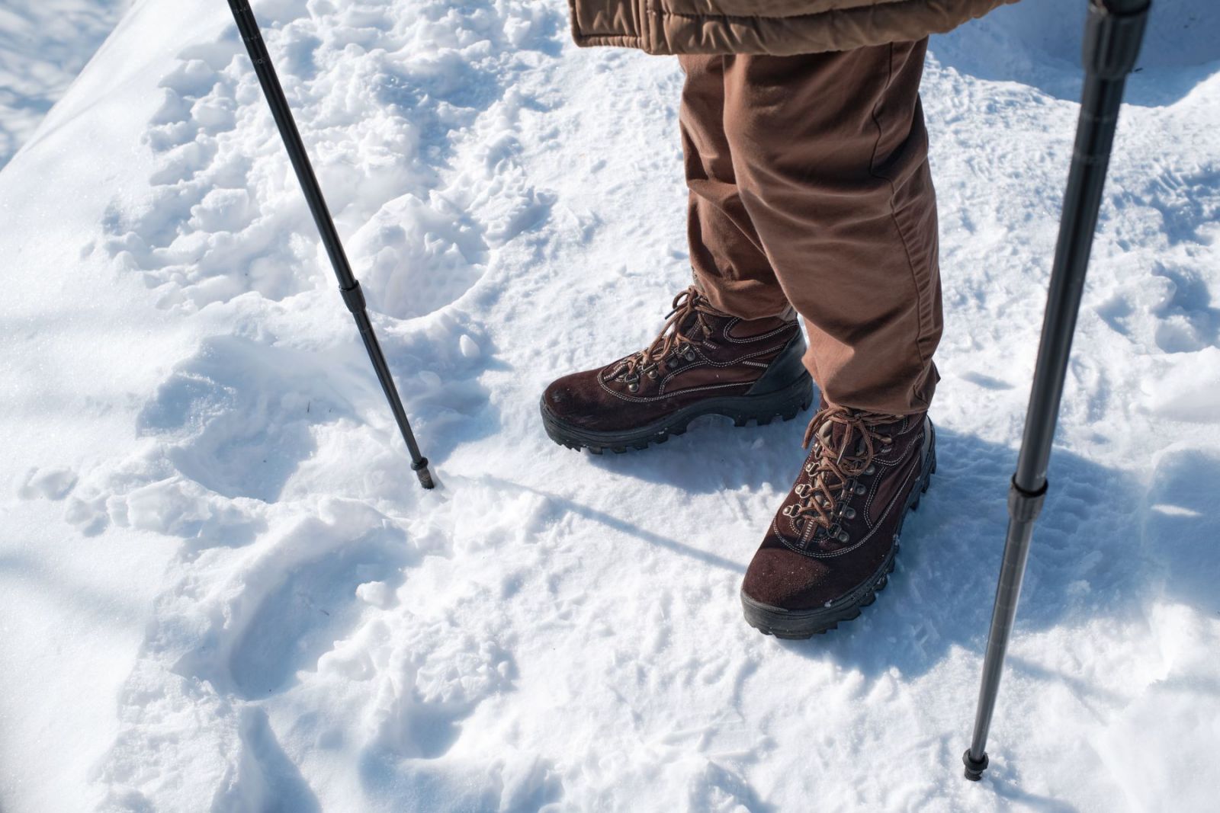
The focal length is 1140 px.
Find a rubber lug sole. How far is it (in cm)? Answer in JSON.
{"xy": [683, 420], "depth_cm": 134.8}
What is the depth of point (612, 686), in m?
1.11
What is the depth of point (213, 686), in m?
1.12
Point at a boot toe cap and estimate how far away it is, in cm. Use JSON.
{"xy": [787, 579], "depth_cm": 113.4}
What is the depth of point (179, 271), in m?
1.59
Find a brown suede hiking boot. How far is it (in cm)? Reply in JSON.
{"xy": [683, 382], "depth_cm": 133.2}
